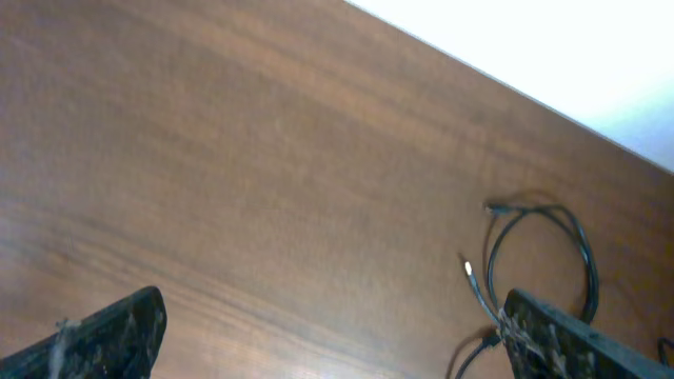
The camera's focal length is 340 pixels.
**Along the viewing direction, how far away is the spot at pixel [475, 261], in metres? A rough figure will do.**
0.43 m.

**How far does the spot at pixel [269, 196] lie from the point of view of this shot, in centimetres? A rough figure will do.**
39 cm.

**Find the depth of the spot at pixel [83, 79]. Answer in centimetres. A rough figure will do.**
36 cm.

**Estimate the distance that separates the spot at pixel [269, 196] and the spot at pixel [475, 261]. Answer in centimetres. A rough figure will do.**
27 cm.

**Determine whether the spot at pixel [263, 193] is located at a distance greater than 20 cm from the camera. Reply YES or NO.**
YES.

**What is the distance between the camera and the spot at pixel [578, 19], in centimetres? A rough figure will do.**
36 cm.

